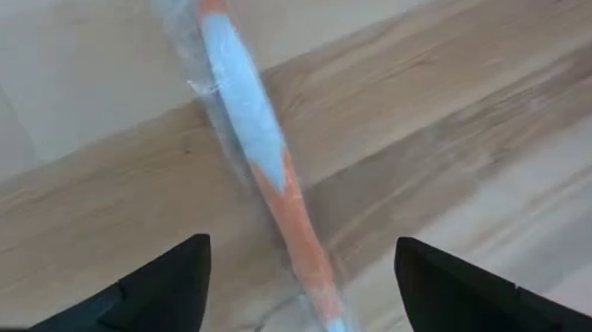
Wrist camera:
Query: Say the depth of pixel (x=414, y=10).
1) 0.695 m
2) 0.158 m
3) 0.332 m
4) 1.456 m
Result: 2
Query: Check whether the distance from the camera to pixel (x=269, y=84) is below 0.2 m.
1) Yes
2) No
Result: 1
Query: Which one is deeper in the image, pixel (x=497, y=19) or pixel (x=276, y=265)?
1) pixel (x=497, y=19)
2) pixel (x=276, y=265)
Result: 1
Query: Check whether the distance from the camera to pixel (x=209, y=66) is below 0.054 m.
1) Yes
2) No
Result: 2
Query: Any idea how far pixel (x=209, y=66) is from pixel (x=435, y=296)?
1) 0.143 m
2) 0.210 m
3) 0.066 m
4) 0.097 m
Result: 4
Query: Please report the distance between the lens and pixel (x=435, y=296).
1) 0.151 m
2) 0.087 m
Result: 2
